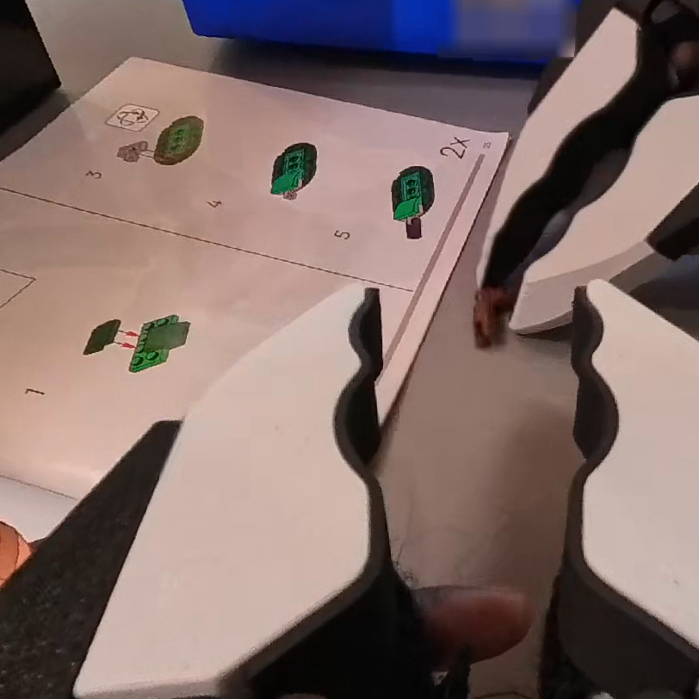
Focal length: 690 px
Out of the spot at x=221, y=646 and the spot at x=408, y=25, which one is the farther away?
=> spot at x=408, y=25
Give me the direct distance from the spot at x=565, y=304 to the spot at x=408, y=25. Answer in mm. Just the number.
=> 166
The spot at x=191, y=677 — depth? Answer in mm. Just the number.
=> 67
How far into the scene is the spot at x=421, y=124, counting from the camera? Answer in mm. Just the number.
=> 290
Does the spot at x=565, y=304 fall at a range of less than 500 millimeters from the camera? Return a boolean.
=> true
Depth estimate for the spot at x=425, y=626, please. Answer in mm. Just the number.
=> 121
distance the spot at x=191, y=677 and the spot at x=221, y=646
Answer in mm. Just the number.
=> 4
